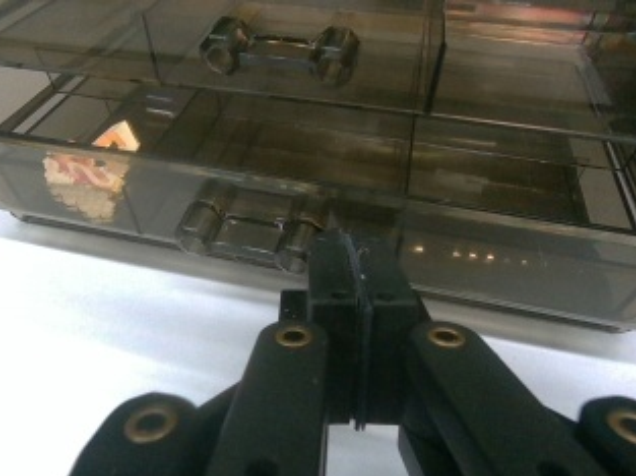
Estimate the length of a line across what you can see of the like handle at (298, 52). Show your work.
True size ≈ 3.6 cm
Endpoints: (202, 44), (356, 58)
Size in pixels = √((356 - 202)² + (58 - 44)²) = 155 px
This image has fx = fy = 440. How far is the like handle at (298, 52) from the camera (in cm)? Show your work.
Depth = focal length × true size / size in pixels = 440 × 3.6 / 155 = 10.2 cm
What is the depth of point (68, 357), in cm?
14.4
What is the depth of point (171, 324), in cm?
15.2
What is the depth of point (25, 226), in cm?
18.1
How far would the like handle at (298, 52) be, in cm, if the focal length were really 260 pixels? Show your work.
Depth = focal length × true size / size in pixels = 260 × 3.6 / 155 = 6.0 cm
